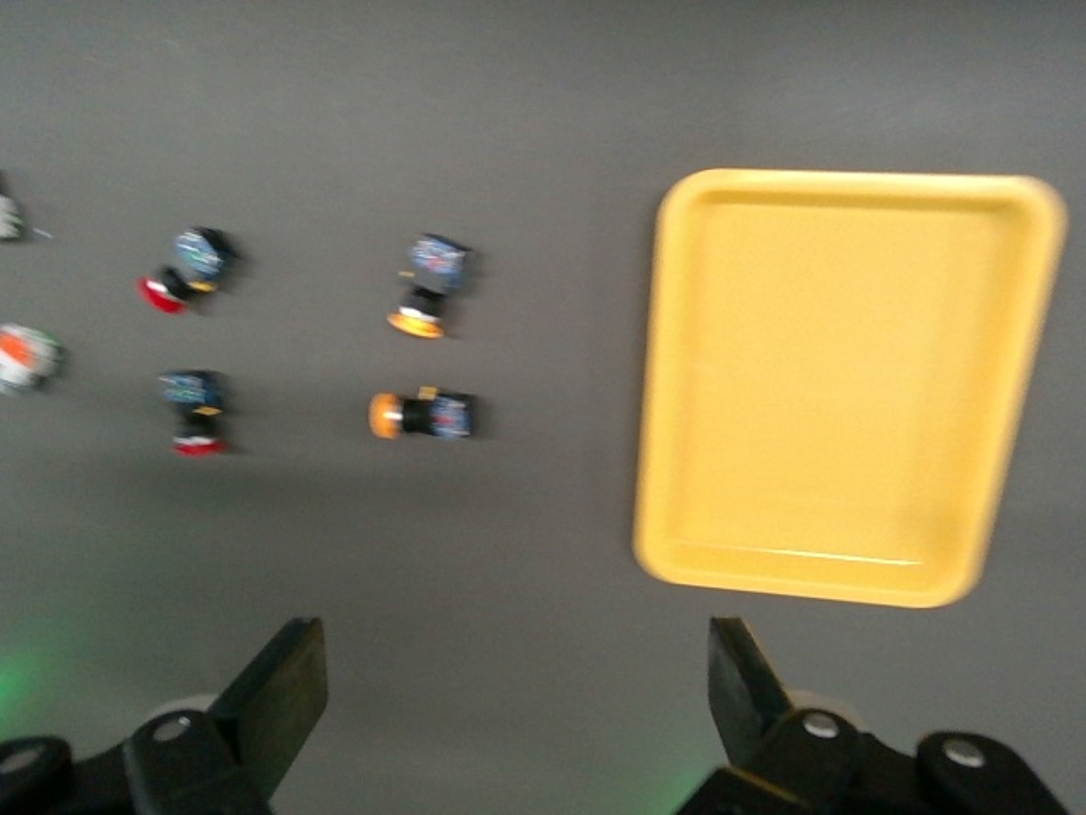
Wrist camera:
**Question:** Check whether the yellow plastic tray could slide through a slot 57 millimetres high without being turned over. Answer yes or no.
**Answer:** yes

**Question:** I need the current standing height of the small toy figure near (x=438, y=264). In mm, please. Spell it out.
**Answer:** thirty millimetres

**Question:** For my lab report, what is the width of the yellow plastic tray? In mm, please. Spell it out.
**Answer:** two hundred seventy-four millimetres

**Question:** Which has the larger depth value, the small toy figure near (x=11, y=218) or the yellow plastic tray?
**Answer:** the small toy figure

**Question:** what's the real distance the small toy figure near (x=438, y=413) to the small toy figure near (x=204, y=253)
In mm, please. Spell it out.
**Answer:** two hundred thirty-seven millimetres

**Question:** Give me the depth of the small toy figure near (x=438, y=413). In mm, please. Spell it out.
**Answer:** five hundred fifty millimetres

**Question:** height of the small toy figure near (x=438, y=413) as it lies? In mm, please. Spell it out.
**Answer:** thirty-one millimetres

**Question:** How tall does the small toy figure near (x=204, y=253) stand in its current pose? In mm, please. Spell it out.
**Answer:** thirty millimetres

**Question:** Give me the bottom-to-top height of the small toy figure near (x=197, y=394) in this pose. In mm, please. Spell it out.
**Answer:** twenty-eight millimetres

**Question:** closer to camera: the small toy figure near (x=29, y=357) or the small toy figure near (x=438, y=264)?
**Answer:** the small toy figure near (x=438, y=264)

